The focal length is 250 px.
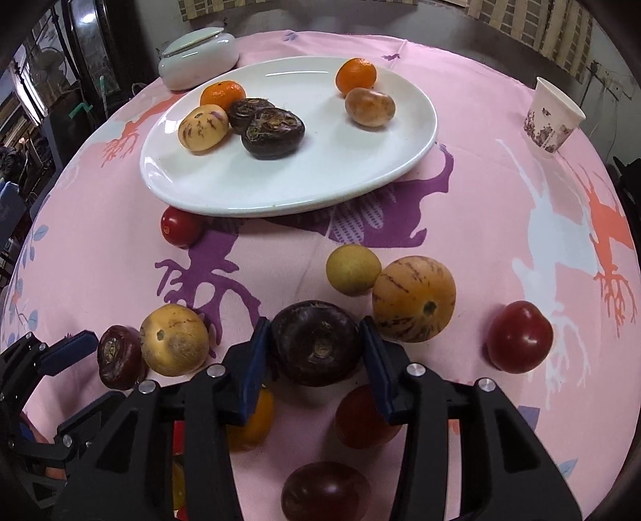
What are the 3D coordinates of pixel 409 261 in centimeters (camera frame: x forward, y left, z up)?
(10.5, -4.1, 0.0)

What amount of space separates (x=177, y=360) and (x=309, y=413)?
70mm

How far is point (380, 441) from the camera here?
8.2 cm

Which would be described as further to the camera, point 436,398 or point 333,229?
point 333,229

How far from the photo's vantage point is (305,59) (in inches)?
8.79

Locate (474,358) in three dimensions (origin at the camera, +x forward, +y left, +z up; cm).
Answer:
(11.0, -8.8, -5.5)

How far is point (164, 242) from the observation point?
15.5cm

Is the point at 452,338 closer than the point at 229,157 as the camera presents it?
Yes

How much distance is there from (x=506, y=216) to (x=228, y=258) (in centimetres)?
20.3

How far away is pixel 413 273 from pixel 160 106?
1.350 feet

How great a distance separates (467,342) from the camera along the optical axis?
11.5 centimetres

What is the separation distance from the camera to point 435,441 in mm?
45

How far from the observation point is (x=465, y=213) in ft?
0.490

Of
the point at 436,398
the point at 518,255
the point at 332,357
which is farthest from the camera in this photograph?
the point at 518,255

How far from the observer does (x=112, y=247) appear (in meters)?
0.158

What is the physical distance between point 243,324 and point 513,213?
0.210m

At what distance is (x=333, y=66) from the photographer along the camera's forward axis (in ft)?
0.717

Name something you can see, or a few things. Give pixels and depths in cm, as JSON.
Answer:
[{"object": "pink tablecloth", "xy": [460, 224], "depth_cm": 14.6}, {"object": "dark purple fruit", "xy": [316, 344], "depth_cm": 10.2}, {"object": "white plate", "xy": [247, 193], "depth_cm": 15.9}]
